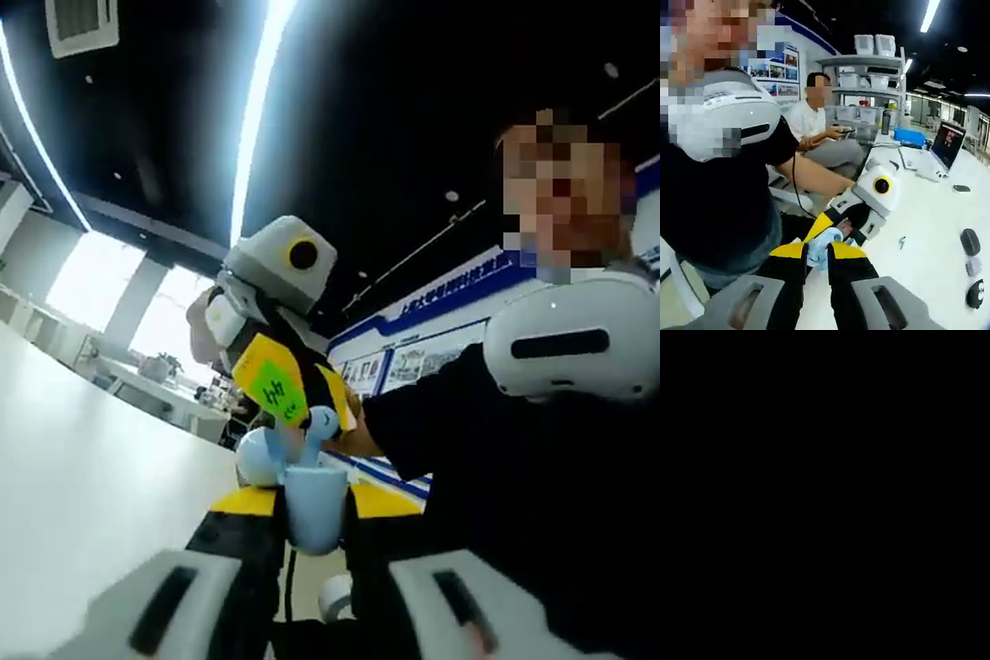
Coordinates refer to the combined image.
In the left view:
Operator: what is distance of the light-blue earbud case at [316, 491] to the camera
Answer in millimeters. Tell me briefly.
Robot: The depth of the light-blue earbud case at [316, 491] is 88 millimeters.
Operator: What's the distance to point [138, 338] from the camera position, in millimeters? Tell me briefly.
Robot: The distance from the camera to point [138, 338] is 4093 millimeters.
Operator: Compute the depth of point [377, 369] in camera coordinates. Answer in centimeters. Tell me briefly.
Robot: The estimated depth of point [377, 369] from the camera is 295 centimeters.
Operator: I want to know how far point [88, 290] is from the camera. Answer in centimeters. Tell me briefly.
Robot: Point [88, 290] lies at roughly 386 centimeters from the camera.
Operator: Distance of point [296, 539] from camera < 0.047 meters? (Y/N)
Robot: N
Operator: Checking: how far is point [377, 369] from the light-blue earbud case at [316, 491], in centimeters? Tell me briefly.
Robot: Straight-line distance, point [377, 369] to the light-blue earbud case at [316, 491]: 293 centimeters.
